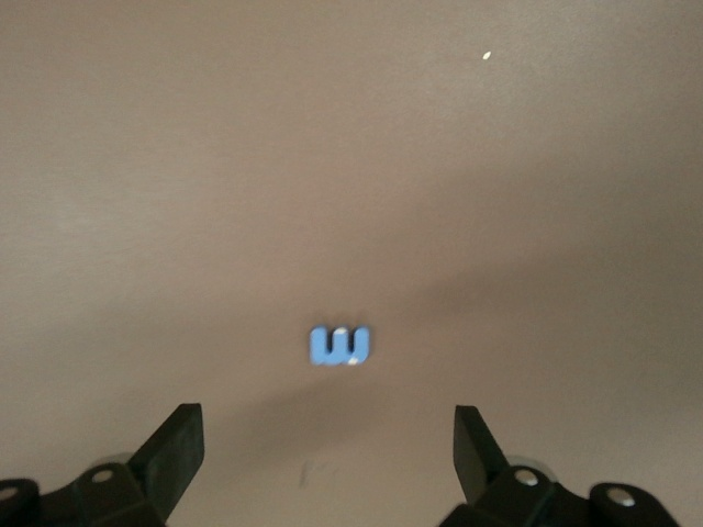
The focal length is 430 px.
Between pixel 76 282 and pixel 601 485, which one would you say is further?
pixel 76 282

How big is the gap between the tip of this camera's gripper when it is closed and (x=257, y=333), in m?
0.13

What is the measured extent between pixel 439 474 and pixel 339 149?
9.09 inches

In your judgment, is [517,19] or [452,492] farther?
[452,492]

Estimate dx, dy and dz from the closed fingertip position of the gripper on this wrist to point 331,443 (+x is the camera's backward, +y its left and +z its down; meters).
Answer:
(-0.127, 0.006, 0.058)

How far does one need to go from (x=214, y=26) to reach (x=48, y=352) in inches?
9.07

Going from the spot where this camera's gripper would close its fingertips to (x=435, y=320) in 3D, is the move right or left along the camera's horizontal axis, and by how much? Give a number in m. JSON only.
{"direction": "right", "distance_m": 0.063}

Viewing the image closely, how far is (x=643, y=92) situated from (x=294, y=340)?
0.26 meters

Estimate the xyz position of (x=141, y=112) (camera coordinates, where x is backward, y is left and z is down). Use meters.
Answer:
(-0.252, 0.127, -0.093)

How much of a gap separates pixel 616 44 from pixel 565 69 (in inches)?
1.30

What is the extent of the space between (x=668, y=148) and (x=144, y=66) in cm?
32.1

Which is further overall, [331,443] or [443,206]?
[331,443]

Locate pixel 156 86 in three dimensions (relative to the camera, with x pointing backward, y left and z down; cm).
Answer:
(-24.9, 11.7, -10.8)

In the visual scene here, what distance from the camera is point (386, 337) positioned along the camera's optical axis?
0.28 metres

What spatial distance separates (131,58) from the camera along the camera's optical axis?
9.70 inches

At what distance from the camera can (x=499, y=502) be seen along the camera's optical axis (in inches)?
3.70

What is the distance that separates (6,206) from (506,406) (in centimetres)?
34.6

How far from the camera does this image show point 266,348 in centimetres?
27.9

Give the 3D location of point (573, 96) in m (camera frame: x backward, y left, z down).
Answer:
(-0.255, -0.132, -0.104)

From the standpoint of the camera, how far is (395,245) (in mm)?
269

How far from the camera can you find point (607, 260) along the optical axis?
10.77 inches

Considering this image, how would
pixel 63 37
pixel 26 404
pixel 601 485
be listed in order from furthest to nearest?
pixel 26 404 → pixel 63 37 → pixel 601 485

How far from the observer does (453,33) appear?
0.813 ft

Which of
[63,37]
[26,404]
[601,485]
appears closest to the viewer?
[601,485]

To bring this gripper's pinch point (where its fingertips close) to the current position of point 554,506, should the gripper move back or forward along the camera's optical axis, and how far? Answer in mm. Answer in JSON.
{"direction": "back", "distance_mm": 65}

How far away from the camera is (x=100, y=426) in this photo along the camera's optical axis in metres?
0.28

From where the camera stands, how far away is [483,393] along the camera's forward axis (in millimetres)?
287
